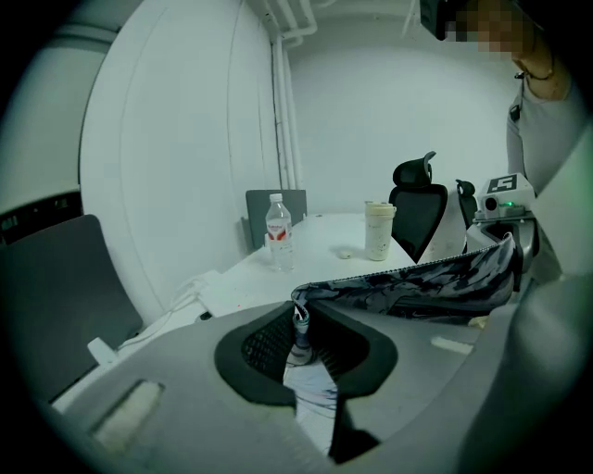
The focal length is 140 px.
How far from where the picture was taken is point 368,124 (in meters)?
0.997

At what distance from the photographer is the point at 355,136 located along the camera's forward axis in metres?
1.059

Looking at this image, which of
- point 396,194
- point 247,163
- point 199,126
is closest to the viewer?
point 199,126

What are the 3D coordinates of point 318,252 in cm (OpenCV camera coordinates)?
(7.5, 6.9, 52.3)

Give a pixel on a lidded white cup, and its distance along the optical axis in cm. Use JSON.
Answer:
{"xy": [378, 229], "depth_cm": 38.3}

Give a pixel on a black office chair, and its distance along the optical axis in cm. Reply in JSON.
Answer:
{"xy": [421, 195], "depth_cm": 49.7}

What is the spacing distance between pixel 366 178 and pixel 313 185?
49.1 cm

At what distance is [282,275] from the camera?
1.282ft

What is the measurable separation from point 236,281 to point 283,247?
168mm

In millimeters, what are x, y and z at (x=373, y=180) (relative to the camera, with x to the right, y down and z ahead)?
(685, -484, 1141)

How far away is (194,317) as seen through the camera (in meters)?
0.232

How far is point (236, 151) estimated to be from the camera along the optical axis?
56.8 centimetres

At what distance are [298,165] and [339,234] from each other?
2.558 ft

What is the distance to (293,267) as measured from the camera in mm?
433

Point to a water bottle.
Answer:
[278,230]

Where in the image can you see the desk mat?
[417,283]

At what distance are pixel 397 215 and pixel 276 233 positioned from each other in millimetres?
742

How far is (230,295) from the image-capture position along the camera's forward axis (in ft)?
0.887

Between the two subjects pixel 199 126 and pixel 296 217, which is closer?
pixel 199 126

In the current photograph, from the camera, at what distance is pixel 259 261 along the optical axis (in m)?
0.486

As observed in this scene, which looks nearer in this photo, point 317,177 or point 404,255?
point 404,255
